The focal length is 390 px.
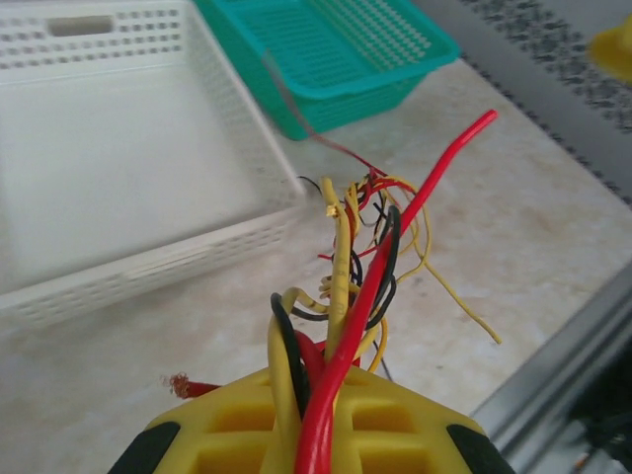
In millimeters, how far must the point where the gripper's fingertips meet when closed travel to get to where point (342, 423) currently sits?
29

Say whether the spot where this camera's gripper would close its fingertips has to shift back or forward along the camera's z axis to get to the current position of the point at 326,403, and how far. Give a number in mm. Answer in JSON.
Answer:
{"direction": "back", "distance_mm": 31}

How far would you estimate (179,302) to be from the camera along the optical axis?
35.6cm

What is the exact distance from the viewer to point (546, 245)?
1.607 ft

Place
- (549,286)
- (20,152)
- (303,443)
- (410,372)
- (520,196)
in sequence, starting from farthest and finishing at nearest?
(520,196), (549,286), (20,152), (410,372), (303,443)

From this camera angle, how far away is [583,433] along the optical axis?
37.0 cm

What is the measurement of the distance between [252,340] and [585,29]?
0.67 metres

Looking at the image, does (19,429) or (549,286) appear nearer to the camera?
(19,429)

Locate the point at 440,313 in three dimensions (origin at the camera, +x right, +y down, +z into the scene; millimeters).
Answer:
(138, 77, 406)

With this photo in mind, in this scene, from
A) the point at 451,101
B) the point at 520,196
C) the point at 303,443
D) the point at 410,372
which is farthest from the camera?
the point at 451,101

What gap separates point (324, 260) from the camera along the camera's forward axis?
41.1 centimetres

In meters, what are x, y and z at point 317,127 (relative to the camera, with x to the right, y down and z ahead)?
(0.010, -0.140, 0.484)

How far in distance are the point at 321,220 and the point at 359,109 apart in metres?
0.17

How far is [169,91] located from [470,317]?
0.45 m

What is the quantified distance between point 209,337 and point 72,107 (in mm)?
317

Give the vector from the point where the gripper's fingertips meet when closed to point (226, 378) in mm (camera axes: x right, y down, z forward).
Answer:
(-71, 84, 236)

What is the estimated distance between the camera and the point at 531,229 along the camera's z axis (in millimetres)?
499

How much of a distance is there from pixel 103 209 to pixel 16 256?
0.273ft

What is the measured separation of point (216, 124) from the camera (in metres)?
0.47

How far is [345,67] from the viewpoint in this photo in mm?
591

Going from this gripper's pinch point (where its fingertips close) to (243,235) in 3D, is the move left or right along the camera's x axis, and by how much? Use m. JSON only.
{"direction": "left", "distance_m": 0.055}

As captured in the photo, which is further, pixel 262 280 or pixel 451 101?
pixel 451 101

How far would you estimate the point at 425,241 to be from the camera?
0.45 m

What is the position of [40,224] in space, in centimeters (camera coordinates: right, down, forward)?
(-25.3, -1.5, 36.3)

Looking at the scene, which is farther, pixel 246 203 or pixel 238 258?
pixel 246 203

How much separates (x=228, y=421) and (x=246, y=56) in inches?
17.60

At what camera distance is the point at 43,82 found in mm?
451
